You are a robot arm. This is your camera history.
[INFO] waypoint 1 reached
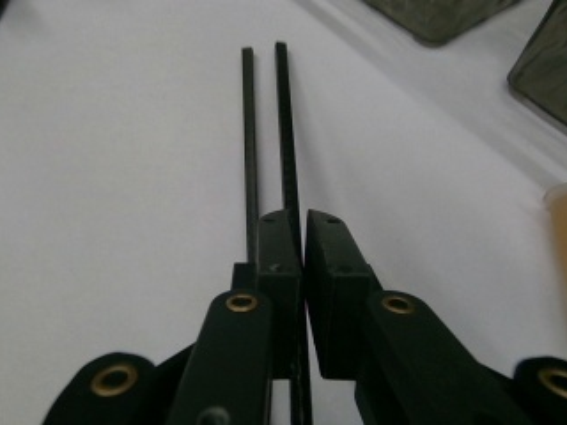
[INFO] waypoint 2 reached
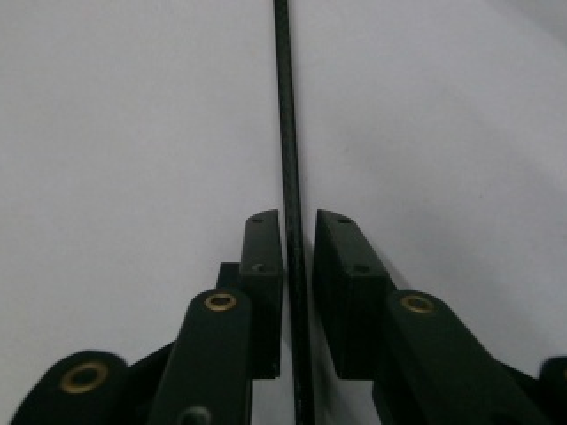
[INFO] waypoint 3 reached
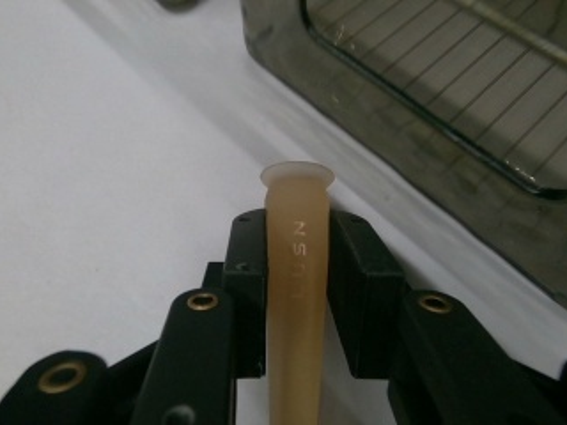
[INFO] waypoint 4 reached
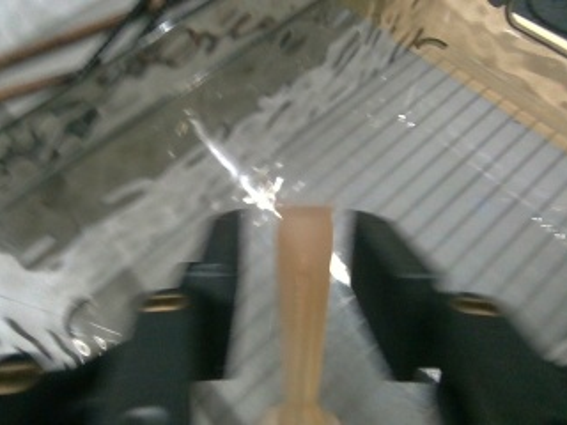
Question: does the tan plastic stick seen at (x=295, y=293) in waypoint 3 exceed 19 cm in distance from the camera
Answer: no

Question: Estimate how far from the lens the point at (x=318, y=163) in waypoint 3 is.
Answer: 13.2 cm

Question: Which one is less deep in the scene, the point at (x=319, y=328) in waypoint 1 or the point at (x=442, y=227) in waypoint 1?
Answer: the point at (x=319, y=328) in waypoint 1

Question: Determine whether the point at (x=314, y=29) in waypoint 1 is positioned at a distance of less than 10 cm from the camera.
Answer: no

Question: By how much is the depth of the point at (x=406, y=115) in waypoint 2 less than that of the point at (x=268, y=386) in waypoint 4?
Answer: 2.2 cm

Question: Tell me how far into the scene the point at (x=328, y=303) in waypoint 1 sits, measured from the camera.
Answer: 7.5 cm

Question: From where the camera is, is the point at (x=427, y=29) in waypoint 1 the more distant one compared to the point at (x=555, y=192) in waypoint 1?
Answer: yes

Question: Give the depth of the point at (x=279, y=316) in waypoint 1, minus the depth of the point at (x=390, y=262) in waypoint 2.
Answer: -3.9 cm

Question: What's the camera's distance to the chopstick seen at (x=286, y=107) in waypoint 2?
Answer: 13.5 cm

